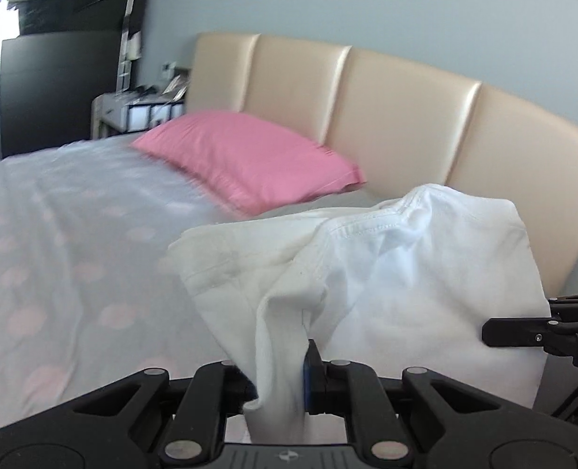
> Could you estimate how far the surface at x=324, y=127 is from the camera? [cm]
125.0 centimetres
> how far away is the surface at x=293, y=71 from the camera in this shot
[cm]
127.0 centimetres
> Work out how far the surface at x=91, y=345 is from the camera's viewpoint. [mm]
480 millimetres
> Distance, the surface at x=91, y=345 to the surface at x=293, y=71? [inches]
46.5 inches
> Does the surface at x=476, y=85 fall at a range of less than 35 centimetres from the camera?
no
